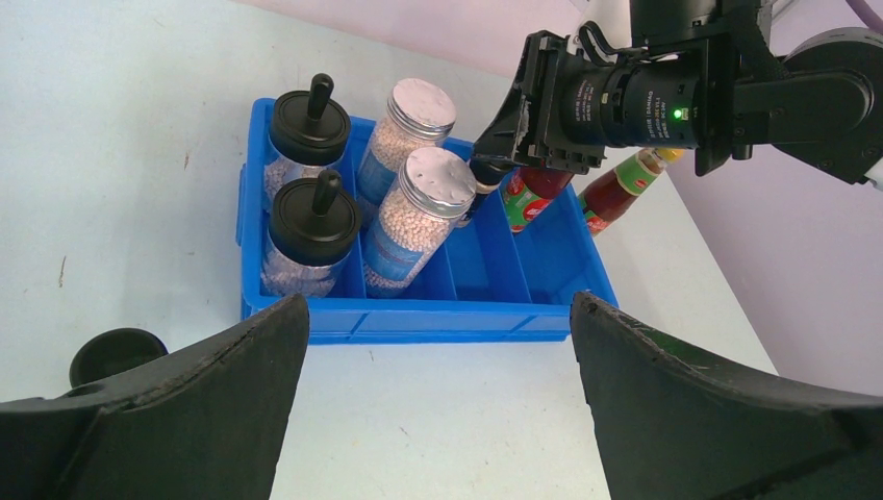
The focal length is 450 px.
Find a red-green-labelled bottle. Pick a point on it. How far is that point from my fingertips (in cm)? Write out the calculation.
Where the fingertips would meet: at (439, 305), depth ≈ 14.9 cm
Red-green-labelled bottle: at (614, 190), depth ≈ 49.4 cm
Forward = object depth − fingertip depth = 49.4 − 14.9 = 34.5 cm
Right of the fingertips ≈ 19.1 cm
Down from the fingertips ≈ -8.6 cm
Distance = √(forward² + right² + down²) = √(34.5² + 19.1² + (-8.6)²) = 40.4 cm
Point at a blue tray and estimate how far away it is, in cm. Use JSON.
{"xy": [498, 281], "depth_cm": 47.7}
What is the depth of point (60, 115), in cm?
38.4
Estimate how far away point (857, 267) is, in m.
0.633
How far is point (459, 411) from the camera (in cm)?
40.6
